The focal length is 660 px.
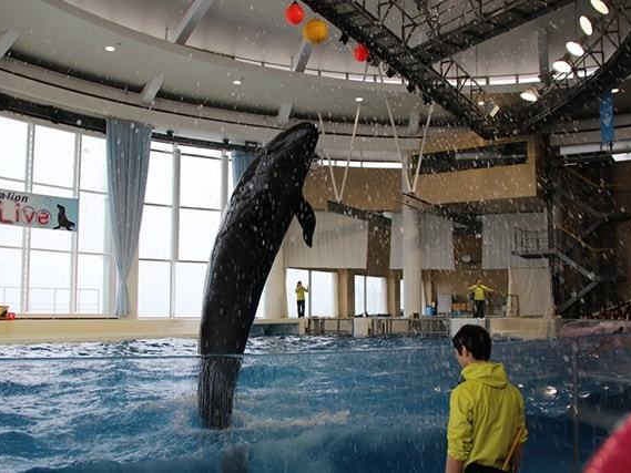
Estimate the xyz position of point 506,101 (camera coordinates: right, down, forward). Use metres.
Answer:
(6.58, -4.67, 22.87)

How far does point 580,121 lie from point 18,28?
1889cm

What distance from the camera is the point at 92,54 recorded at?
18443 millimetres

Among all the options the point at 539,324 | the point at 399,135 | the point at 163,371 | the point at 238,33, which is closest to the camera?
the point at 163,371

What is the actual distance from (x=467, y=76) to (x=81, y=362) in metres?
16.4

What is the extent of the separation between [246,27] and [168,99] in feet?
12.8

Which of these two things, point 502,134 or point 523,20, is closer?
point 523,20

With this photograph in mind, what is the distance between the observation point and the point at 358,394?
4640mm

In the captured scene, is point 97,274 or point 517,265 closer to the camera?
point 97,274

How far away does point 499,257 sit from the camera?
26150 mm

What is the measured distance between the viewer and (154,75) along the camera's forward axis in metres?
20.2

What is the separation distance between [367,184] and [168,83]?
9434 mm

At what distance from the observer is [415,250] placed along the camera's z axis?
966 inches

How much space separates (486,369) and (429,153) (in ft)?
74.2

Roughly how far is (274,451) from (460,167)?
839 inches

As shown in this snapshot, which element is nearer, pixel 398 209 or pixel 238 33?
pixel 238 33

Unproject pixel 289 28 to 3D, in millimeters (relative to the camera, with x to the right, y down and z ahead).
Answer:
(-783, -6399, 20360)

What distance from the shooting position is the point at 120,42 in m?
17.6

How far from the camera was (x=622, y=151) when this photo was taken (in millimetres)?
26240

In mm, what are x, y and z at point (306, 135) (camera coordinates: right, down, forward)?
(-64, -723, 4754)

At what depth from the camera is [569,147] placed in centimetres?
2691

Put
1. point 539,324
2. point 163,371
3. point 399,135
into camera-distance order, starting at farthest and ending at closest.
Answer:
point 399,135
point 539,324
point 163,371

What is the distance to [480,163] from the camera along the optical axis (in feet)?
80.5
